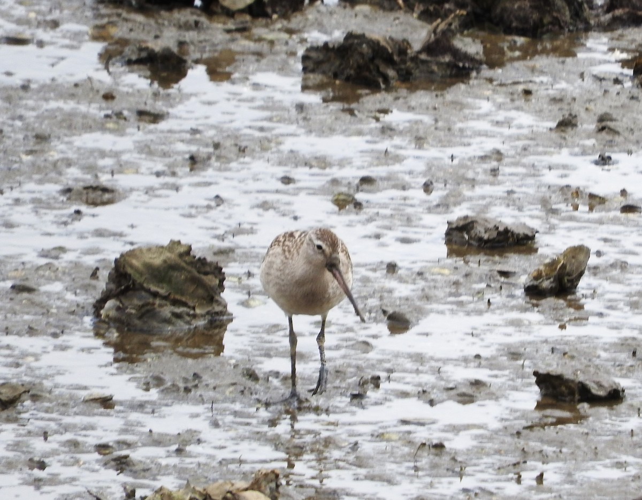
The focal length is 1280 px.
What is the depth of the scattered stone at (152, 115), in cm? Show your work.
Edges: (135, 113), (165, 116)
Real span ≈ 31.8 cm
Span in the image = √((165 − 135)² + (116 − 113)²) = 30 px
Distance from the camera = focal length × real span / span in the image = 1280 × 31.8 / 30 = 1356.8 cm
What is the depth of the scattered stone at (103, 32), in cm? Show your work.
Edges: (89, 32), (117, 31)
Real span ≈ 35.5 cm
Span in the image = √((117 − 89)² + (32 − 31)²) = 28 px
Distance from the camera = focal length × real span / span in the image = 1280 × 35.5 / 28 = 1622.9 cm
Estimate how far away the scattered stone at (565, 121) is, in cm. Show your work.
Edges: (555, 125), (578, 122)
Real span ≈ 23.7 cm
Span in the image = √((578 − 555)² + (125 − 122)²) = 23 px
Distance from the camera = focal length × real span / span in the image = 1280 × 23.7 / 23 = 1319.0 cm
